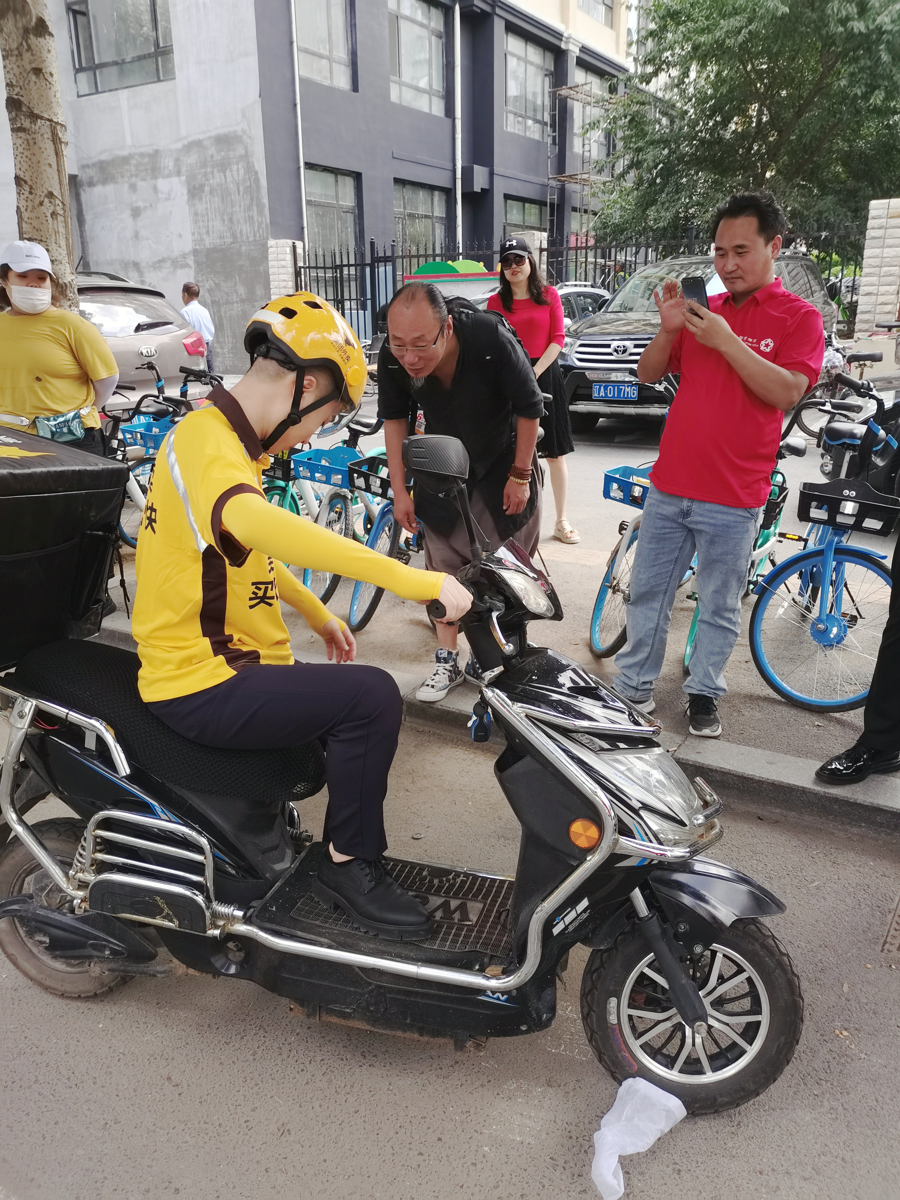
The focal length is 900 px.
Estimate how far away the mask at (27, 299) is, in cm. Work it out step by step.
Edge pixels: (8, 294), (51, 298)
Real size ≈ 15.0 cm
Size in pixels = √((51 − 8)² + (298 − 294)²) = 43 px
Depth = focal length × real size ÷ size in pixels = 900 × 15.0 ÷ 43 = 314.0 cm
